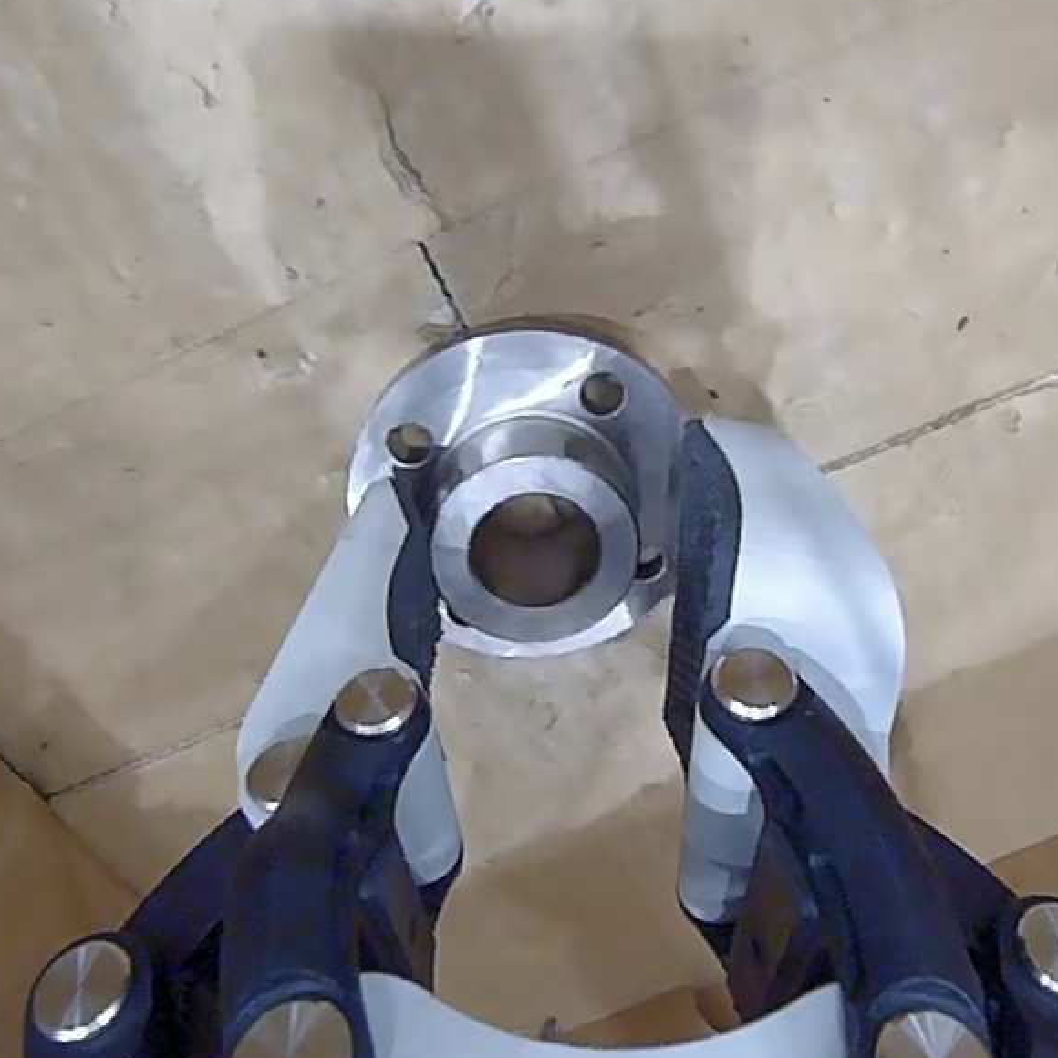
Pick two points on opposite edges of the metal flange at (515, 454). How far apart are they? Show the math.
Physical span ≈ 4.9 cm
Endpoints: (502, 656), (524, 326)
Span in the image = √((524 − 502)² + (656 − 326)²) = 331 px
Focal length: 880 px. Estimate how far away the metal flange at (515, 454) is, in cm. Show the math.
Distance = focal length × physical span ÷ span in the image = 880 × 4.9 ÷ 331 = 13.0 cm
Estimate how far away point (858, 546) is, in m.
0.101
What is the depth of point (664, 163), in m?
0.122
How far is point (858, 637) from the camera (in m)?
0.095
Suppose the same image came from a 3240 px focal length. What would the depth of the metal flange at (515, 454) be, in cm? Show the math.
Distance = focal length × physical span ÷ span in the image = 3240 × 4.9 ÷ 331 = 48.0 cm
